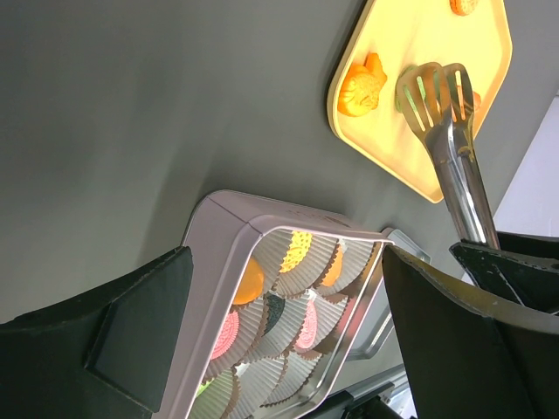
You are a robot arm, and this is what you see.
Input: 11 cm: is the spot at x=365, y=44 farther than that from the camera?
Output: yes
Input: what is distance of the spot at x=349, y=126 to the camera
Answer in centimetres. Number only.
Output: 28.5
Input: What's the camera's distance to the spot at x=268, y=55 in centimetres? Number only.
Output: 20.8
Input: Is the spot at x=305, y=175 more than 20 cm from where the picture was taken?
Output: yes
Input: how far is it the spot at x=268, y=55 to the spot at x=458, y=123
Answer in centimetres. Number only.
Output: 17.6
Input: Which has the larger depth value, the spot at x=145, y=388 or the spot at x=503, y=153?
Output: spot at x=503, y=153
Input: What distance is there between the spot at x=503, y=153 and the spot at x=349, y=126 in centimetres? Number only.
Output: 50.8
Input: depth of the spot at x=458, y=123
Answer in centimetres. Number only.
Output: 28.4
